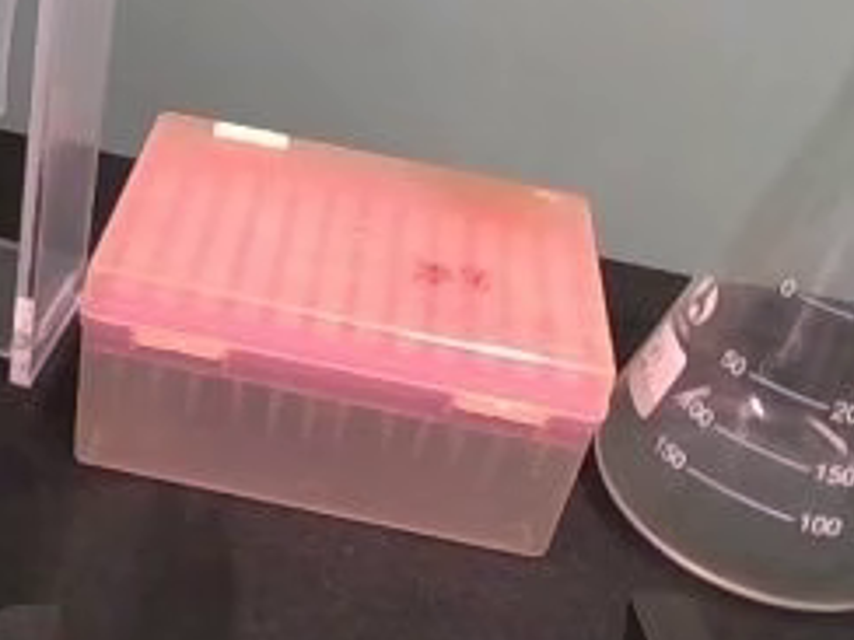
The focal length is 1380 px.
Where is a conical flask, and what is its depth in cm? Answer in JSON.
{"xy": [848, 330], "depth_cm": 29.1}
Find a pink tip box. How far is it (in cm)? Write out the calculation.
Position in the image: (351, 323)
Edge pixels: (84, 280), (609, 387)
Span in pixels = sqrt((609 - 84)^2 + (387 - 280)^2) = 536 px
Actual span: about 11.5 cm
Depth = focal length * actual span / span in pixels = 1380 * 11.5 / 536 = 29.6 cm
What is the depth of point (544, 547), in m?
0.32
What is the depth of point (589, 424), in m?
0.30
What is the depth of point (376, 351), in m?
0.30
